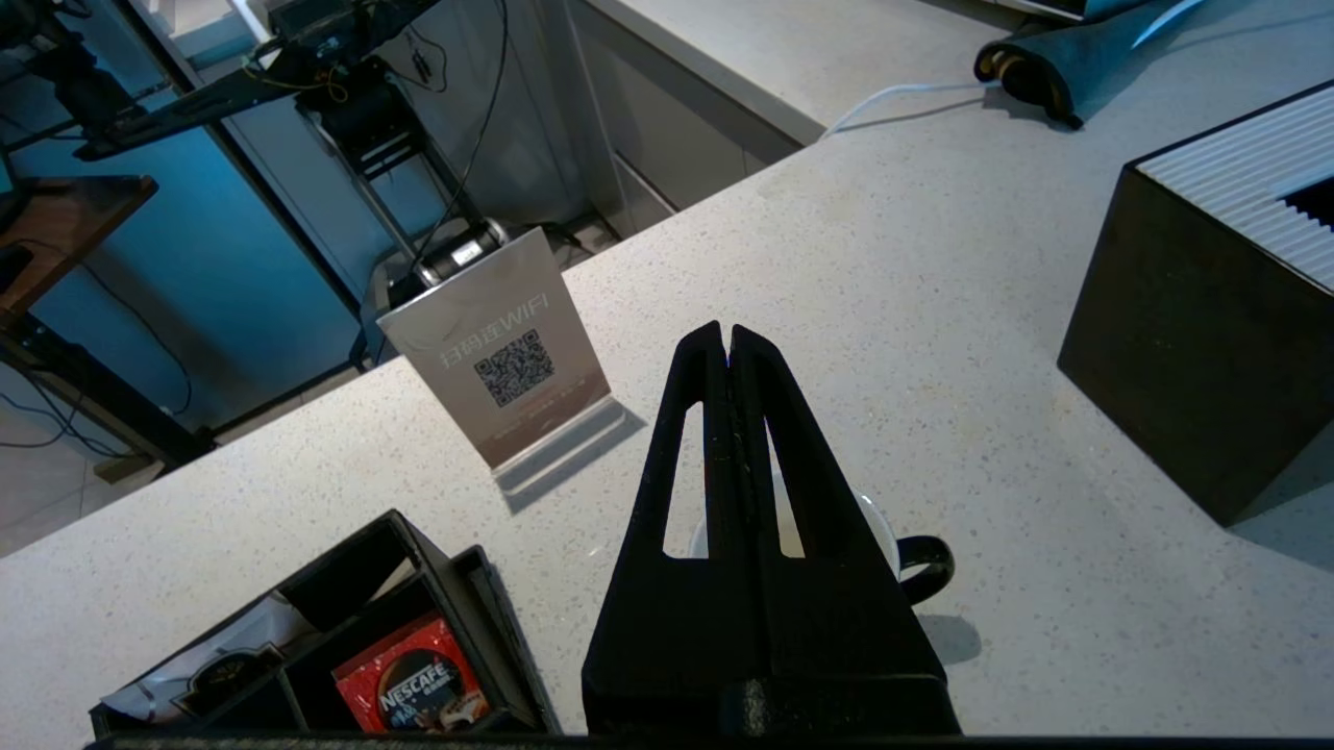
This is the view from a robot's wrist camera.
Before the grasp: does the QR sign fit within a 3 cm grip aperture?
no
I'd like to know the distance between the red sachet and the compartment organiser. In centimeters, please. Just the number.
4.7
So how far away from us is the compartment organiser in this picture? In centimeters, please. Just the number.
33.1
